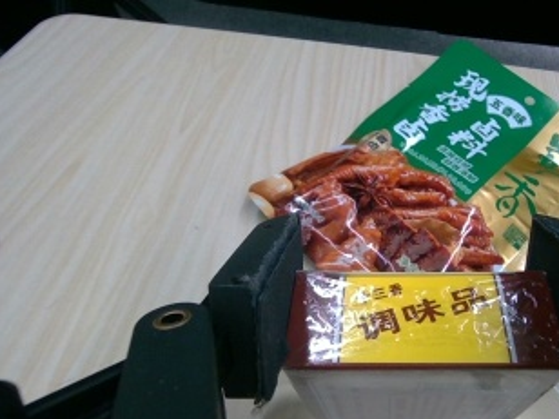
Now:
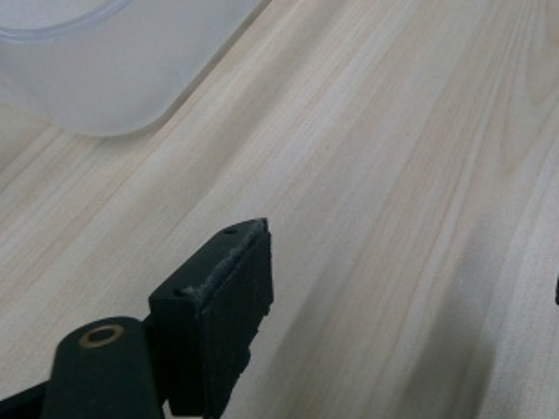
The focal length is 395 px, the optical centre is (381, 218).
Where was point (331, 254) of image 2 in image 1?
out of view
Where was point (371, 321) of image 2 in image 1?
out of view
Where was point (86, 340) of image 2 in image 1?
on the gripper
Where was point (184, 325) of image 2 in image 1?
on the gripper
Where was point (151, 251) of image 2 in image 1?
out of view
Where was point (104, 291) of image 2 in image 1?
out of view
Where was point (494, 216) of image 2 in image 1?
out of view
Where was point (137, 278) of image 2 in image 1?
out of view
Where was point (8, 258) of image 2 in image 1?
out of view
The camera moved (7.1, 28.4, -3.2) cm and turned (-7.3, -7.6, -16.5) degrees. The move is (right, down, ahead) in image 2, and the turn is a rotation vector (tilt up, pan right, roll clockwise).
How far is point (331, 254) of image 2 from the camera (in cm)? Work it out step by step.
Same point in image 1: out of view, so can't triangulate
Depth ~ 13.2 cm
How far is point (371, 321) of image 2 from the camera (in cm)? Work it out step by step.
Same point in image 1: out of view, so can't triangulate
Depth ~ 12.3 cm
